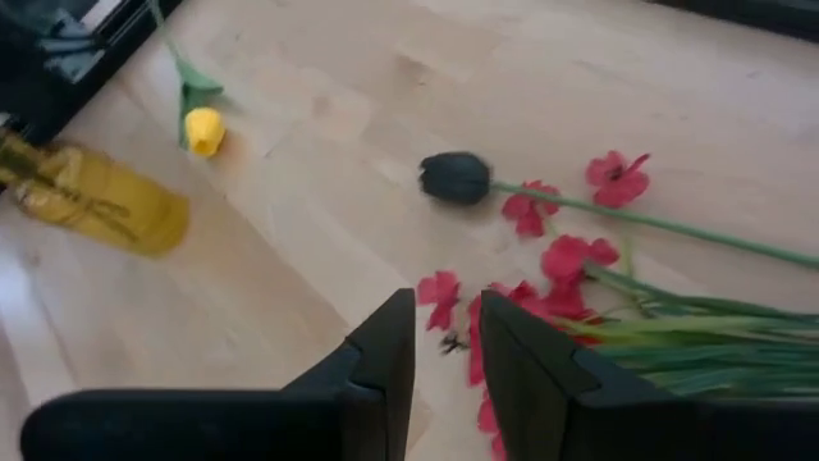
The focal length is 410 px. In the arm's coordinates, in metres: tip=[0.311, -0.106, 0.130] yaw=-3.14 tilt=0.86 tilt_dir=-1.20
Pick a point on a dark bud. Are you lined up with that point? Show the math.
Dark bud: pixel (456, 178)
Spot straight below the gripper: (528, 363)
Offset right in the picture ≈ -0.028 m
Offset up in the picture ≈ 0.107 m
Picture right, in the arm's axes = (cos(yaw), sin(yaw)) = (cos(-3.14), sin(-3.14)) = (-1.000, -0.002)
Picture up, in the arm's axes = (-sin(yaw), cos(yaw)) = (0.002, -1.000)
Move = offset right × picture right + offset up × picture up = -0.028 × (-1.000, -0.002) + 0.107 × (0.002, -1.000) = (0.028, -0.107) m
Goal = tip + move = (0.311, -0.106) + (0.028, -0.107) = (0.339, -0.213) m
Distance to move = √(0.028² + (-0.107)²) = 0.111 m
Lined up (within 0.02 m)? 0.111 ≥ 0.02, so no
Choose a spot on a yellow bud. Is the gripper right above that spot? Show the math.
Yellow bud: pixel (202, 131)
Spot straight below the gripper: (528, 363)
Offset right in the picture ≈ -0.250 m
Offset up in the picture ≈ 0.200 m
Picture right, in the arm's axes = (cos(yaw), sin(yaw)) = (cos(-3.14), sin(-3.14)) = (-1.000, -0.002)
Picture up, in the arm's axes = (-sin(yaw), cos(yaw)) = (0.002, -1.000)
Move = offset right × picture right + offset up × picture up = -0.250 × (-1.000, -0.002) + 0.200 × (0.002, -1.000) = (0.250, -0.200) m
Goal = tip + move = (0.311, -0.106) + (0.250, -0.200) = (0.561, -0.306) m
Distance to move = √(0.250² + (-0.200)²) = 0.320 m
Lined up (within 0.02 m)? 0.320 ≥ 0.02, so no
